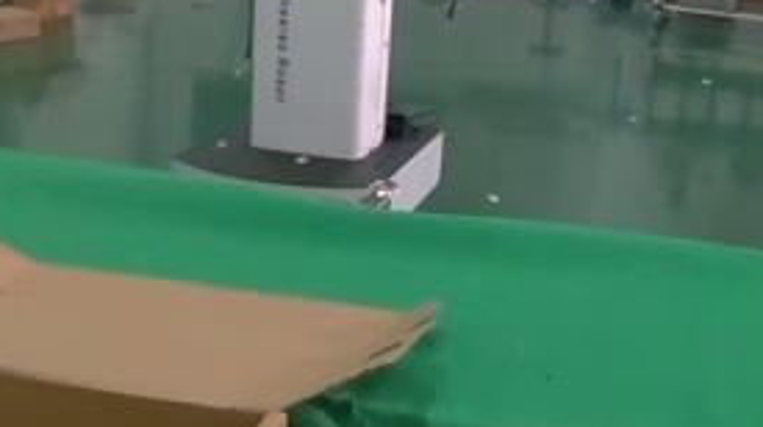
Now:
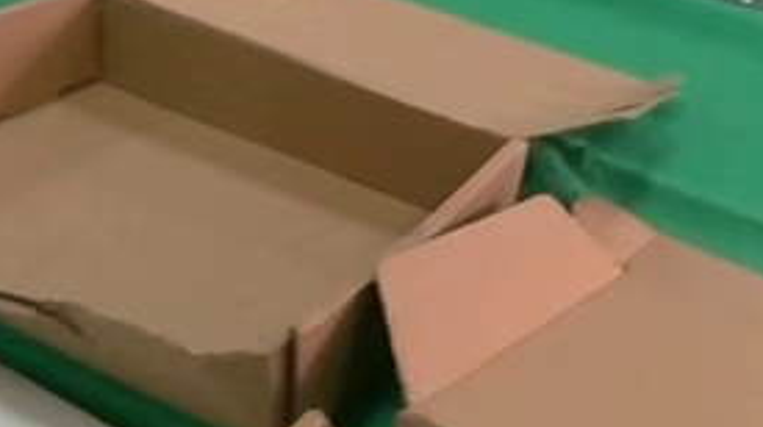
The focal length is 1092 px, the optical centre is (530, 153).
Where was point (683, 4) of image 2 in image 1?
[429, 223]
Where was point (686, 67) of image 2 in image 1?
[443, 289]
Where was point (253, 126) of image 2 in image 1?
out of view
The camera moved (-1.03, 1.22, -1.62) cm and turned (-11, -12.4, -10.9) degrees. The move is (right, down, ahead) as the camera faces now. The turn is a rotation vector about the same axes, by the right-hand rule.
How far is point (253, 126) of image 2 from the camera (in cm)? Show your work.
Same point in image 1: out of view, so can't triangulate
Depth: about 53.9 cm
